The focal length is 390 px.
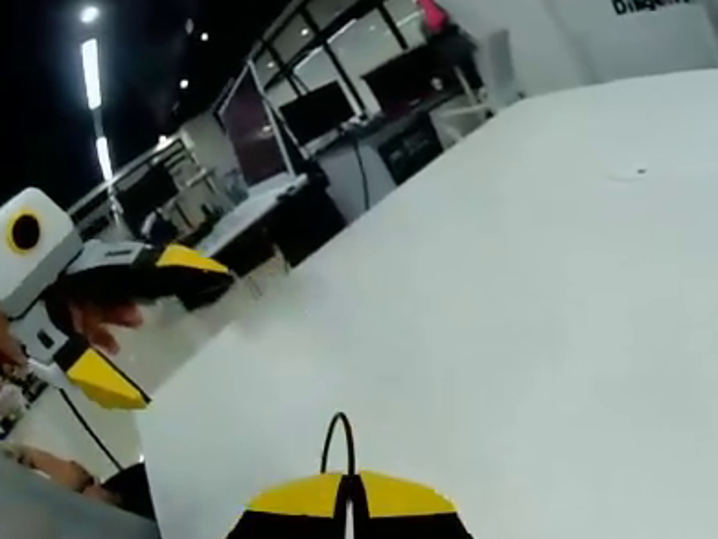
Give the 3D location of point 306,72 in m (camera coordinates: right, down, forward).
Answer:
(-0.609, -2.334, 4.162)

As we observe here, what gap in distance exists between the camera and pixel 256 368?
1.361ft

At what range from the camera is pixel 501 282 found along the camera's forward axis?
0.332 meters

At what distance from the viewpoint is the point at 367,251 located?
55.8 cm

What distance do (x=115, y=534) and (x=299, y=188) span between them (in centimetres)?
59.0

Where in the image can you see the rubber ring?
(341, 447)

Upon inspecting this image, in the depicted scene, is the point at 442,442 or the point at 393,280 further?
the point at 393,280

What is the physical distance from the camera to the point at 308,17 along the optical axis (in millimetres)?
3587

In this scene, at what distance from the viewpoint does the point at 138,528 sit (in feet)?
0.812

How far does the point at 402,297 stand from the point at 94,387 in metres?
0.297

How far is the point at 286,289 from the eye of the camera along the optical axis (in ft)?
1.915

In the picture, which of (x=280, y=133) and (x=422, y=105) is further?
(x=422, y=105)

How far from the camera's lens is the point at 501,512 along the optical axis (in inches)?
6.28

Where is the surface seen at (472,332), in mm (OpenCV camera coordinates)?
(90, 49, 296)

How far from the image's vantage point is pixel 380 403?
27.8 centimetres

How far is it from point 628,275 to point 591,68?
3.275 ft

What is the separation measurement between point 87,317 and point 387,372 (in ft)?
0.797

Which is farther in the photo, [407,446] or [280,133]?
[280,133]
